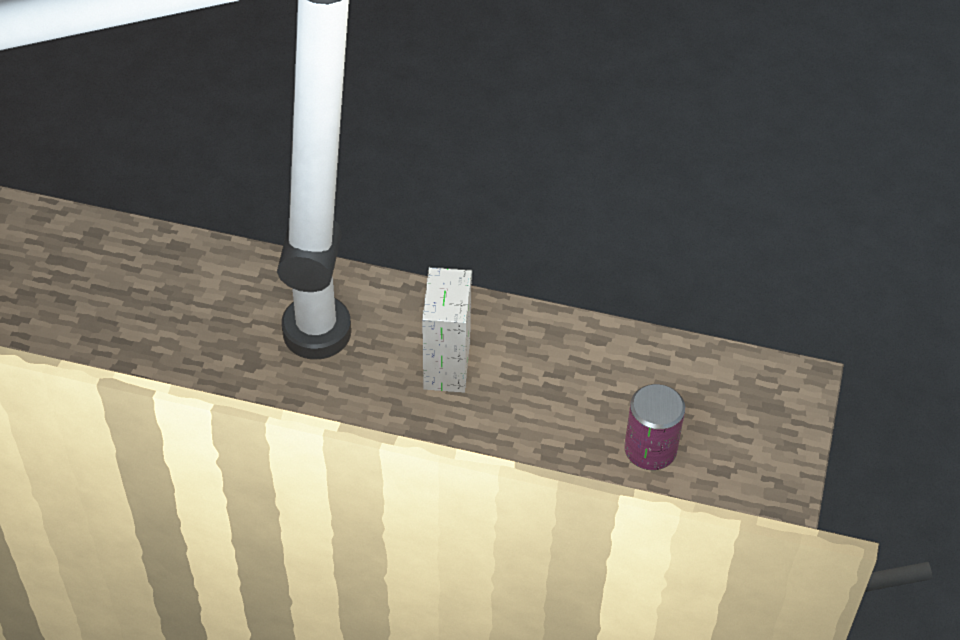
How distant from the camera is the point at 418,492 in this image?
178.0cm

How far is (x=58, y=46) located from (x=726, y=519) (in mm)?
2540

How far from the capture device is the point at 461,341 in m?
2.42

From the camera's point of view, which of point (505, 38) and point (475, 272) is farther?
point (505, 38)

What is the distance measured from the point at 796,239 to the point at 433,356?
1.29 m

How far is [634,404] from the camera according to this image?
2.37 m

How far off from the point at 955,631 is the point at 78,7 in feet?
5.92

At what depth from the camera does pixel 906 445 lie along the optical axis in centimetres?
321.5

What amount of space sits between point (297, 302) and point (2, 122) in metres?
1.45

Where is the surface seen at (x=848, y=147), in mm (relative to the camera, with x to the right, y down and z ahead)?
(768, -360, 3672)

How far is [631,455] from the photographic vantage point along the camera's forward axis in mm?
2430

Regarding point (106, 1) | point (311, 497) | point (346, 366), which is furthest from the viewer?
point (346, 366)

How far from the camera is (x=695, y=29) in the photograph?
388.4 cm

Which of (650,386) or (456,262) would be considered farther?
(456,262)

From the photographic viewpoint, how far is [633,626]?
1881 mm

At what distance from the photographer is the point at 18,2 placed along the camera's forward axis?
83.35 inches

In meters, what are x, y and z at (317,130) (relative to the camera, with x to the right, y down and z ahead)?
(-0.202, -0.236, 2.192)
